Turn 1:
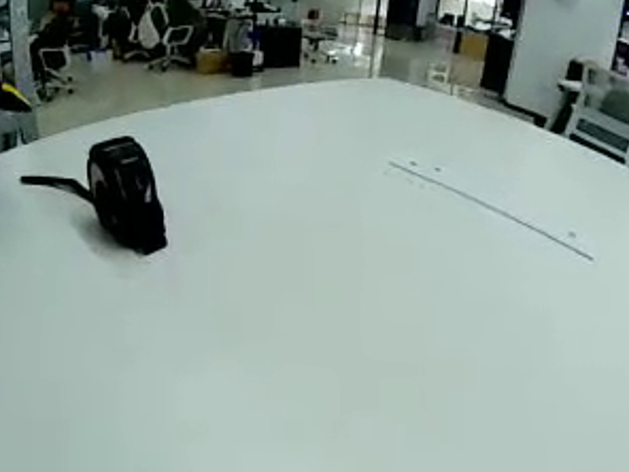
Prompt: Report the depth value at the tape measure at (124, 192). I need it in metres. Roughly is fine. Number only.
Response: 0.36

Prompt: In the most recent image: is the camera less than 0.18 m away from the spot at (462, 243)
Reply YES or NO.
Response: NO

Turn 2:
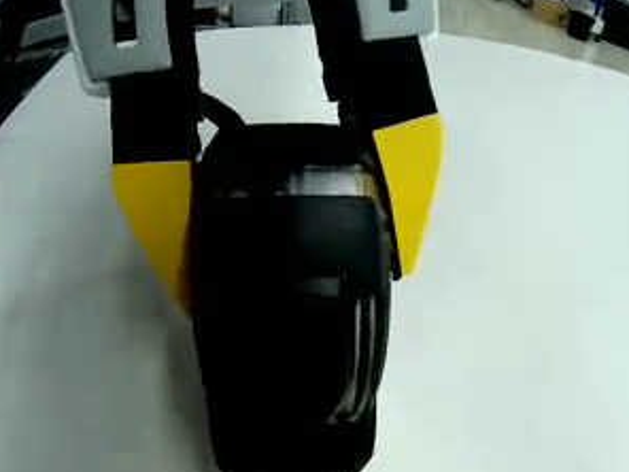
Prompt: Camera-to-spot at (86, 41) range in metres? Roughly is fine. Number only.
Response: 0.10

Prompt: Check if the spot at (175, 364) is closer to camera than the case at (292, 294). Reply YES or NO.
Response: NO

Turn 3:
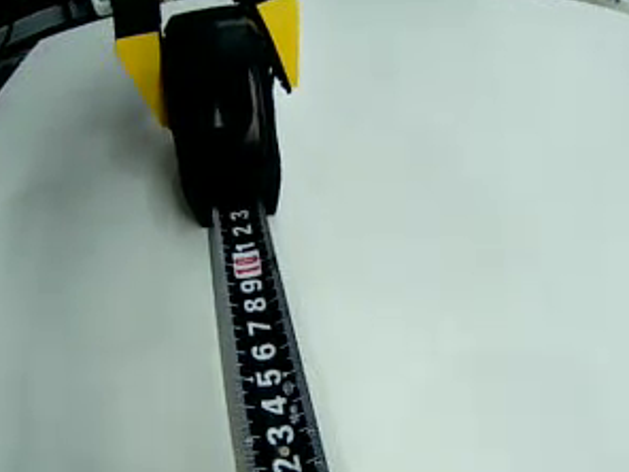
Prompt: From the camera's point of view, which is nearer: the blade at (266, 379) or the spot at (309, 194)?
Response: blade at (266, 379)

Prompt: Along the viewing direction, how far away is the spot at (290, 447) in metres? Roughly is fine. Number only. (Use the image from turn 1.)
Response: 0.23

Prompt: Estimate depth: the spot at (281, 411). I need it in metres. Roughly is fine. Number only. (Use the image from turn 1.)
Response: 0.25

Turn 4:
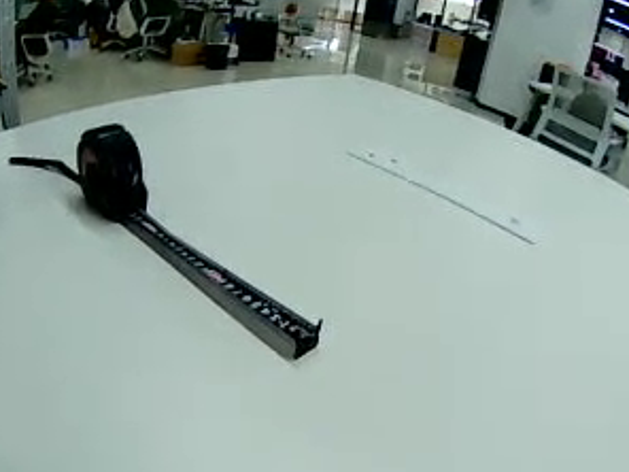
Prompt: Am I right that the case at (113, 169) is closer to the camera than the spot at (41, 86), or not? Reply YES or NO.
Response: YES

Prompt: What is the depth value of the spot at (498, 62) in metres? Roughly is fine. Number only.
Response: 5.05

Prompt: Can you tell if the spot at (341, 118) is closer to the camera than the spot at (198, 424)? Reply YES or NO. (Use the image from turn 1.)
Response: NO

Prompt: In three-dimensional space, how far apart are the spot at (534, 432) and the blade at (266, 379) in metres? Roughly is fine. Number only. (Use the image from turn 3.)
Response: 0.10

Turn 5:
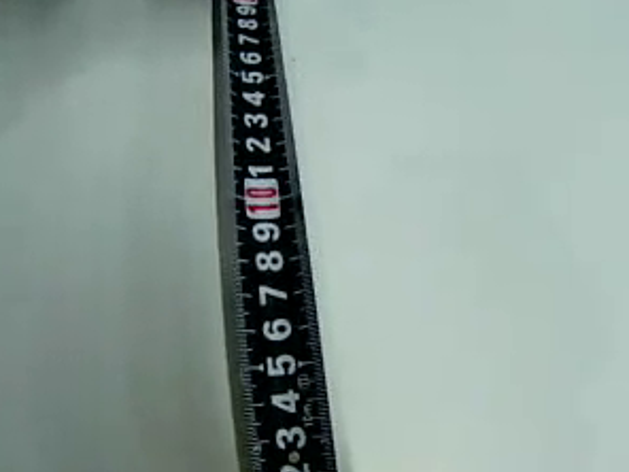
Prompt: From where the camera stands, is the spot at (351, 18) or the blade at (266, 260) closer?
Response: blade at (266, 260)

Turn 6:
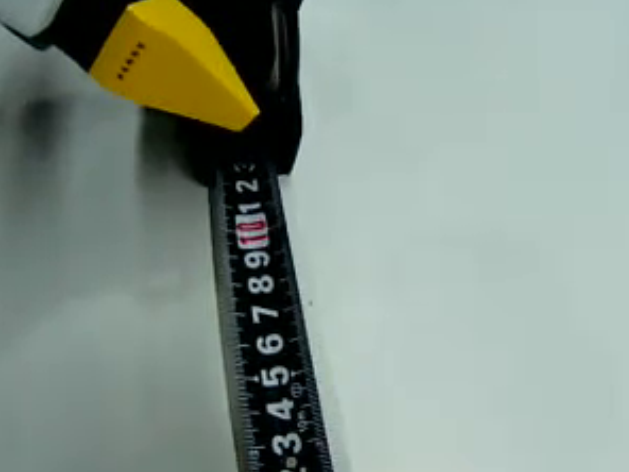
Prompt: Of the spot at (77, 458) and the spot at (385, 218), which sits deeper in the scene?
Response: spot at (385, 218)

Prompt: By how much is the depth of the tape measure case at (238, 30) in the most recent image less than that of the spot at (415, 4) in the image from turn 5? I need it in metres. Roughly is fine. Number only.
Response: 0.06

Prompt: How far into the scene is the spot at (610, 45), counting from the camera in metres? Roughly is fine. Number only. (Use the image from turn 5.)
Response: 0.21

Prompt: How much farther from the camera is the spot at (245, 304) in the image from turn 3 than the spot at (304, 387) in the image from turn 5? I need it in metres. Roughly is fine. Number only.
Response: 0.04

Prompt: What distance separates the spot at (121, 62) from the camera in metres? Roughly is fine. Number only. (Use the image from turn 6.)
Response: 0.11

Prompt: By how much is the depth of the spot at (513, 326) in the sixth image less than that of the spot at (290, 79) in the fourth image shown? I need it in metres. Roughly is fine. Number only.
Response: 0.99

